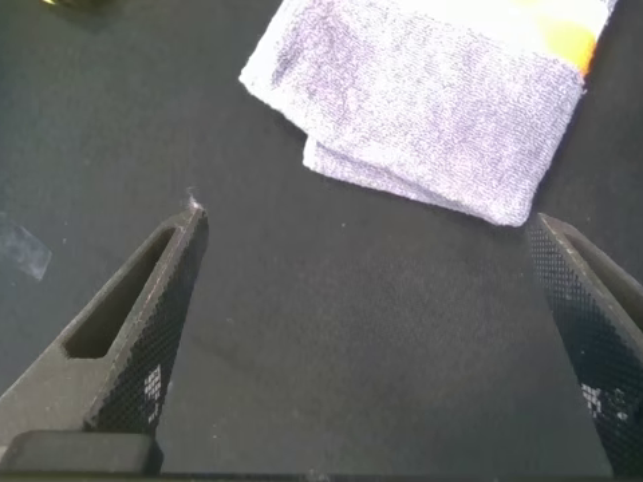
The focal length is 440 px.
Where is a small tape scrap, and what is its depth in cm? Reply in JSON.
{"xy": [10, 247], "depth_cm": 31.5}
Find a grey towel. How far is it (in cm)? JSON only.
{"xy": [426, 93], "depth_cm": 23.4}
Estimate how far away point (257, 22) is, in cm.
28.6
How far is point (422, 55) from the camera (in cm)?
23.6
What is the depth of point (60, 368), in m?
0.07
